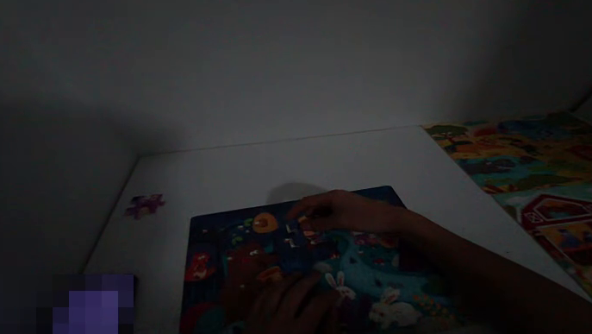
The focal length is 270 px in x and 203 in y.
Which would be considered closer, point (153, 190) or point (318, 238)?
point (318, 238)

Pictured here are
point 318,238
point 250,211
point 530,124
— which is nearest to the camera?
point 318,238

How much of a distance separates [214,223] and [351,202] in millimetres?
205

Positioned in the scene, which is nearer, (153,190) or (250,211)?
(250,211)

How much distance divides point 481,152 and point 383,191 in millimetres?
224

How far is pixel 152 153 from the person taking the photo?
52.7 cm

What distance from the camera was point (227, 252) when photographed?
356 millimetres

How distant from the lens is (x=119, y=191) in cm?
47.2

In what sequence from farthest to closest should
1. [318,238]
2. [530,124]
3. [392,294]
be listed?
[530,124] → [318,238] → [392,294]

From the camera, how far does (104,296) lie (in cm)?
31.8

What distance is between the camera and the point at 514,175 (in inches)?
16.89

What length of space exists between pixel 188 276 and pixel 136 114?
0.394 metres

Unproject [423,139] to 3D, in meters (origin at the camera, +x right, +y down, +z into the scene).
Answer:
(0.249, -0.071, 0.518)

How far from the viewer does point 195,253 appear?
36.0cm

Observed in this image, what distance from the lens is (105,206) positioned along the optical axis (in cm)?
44.9

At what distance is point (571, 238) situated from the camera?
33.9 cm

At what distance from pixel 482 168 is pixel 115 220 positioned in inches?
23.52

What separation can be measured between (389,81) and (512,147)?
28.2 cm

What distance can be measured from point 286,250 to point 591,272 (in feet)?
1.167

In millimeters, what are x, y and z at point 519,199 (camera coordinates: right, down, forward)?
(331, 65, 391)

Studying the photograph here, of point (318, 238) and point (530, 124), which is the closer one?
point (318, 238)

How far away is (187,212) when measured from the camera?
0.416 metres

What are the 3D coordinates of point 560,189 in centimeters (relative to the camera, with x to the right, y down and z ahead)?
(40.6, 4.6, 40.3)
